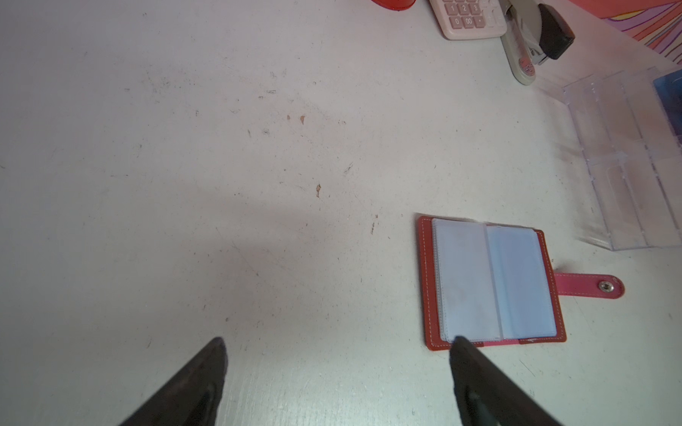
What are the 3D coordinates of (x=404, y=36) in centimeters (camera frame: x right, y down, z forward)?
(7.6, -19.7, 30.0)

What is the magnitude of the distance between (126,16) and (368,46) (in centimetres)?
21.8

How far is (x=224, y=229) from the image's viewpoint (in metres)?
0.18

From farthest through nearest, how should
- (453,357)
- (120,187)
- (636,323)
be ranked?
1. (636,323)
2. (120,187)
3. (453,357)

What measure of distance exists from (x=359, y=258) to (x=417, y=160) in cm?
11.5

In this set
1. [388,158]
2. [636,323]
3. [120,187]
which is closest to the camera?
[120,187]

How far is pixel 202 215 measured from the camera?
0.596 feet

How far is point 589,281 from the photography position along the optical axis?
0.850 ft

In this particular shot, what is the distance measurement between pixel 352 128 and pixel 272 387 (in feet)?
0.68

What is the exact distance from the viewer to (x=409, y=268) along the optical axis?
0.731 feet

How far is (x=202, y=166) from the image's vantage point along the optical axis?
190 millimetres

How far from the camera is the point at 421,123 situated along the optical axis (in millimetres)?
272

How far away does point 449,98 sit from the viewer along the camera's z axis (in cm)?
29.6

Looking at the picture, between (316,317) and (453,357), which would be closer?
(453,357)

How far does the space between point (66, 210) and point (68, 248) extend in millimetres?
23

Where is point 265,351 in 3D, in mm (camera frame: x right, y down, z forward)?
(-51, 88, 173)

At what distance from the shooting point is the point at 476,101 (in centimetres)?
31.1

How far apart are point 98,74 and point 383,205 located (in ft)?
0.78

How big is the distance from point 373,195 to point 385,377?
0.14 meters

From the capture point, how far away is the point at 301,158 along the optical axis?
0.712 feet

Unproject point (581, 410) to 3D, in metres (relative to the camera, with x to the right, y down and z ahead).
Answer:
(0.226, 0.174, 0.243)

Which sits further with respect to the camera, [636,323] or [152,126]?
[636,323]

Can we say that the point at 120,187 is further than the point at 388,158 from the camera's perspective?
No
